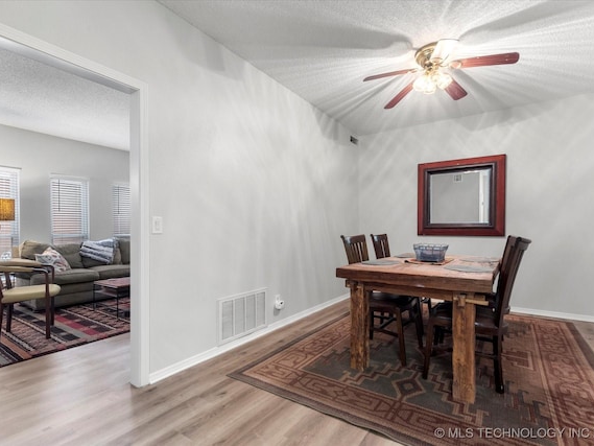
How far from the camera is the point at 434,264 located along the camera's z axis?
2.62 meters

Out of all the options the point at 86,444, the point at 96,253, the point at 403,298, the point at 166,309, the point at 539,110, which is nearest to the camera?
the point at 86,444

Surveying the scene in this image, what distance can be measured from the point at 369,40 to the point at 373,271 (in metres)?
1.88

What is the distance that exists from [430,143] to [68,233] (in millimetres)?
6275

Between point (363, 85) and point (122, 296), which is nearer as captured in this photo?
point (363, 85)

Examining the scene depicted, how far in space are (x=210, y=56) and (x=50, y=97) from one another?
2.56 meters

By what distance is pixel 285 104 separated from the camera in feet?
11.7

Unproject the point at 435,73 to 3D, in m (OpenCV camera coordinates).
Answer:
(1.12, -1.21, 2.59)

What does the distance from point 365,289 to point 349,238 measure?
0.71 metres

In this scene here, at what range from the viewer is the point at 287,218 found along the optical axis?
358cm

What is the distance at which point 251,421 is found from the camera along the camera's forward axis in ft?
5.85

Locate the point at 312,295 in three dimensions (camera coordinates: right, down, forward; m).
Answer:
(0.20, 0.91, 4.02)

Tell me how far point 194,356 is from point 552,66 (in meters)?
4.13

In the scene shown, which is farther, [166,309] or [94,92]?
[94,92]

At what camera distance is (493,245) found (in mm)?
4222

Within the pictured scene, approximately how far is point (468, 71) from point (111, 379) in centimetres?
410

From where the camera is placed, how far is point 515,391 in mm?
2106

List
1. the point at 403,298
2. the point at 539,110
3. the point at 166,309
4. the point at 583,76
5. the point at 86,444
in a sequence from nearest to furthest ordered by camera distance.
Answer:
the point at 86,444
the point at 166,309
the point at 403,298
the point at 583,76
the point at 539,110

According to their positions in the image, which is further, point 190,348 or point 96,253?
point 96,253

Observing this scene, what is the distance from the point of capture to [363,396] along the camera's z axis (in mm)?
2031

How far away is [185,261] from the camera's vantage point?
2.43m

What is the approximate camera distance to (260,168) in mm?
3188

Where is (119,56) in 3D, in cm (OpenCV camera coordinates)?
(-114, -106, 200)
